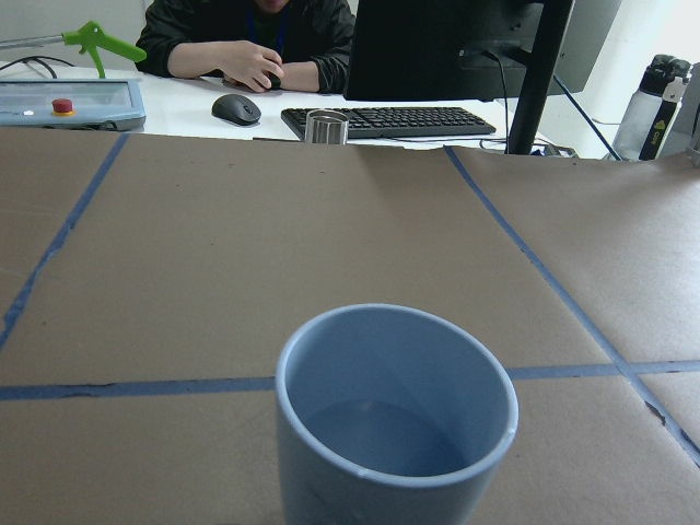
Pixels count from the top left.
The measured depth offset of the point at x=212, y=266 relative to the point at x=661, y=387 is 2.2 in.
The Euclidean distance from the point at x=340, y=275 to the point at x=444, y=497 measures 10.7 in.
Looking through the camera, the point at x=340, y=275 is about 15.9 in away.
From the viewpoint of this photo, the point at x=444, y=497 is 5.5 in away.
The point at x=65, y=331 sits 12.4 in from the camera.
